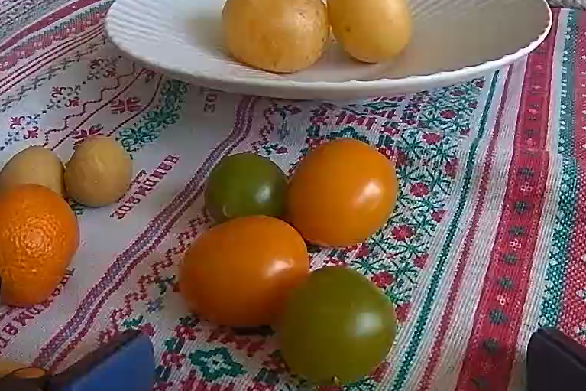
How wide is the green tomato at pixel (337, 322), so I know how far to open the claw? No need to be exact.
3 centimeters
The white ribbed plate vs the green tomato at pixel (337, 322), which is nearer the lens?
the green tomato
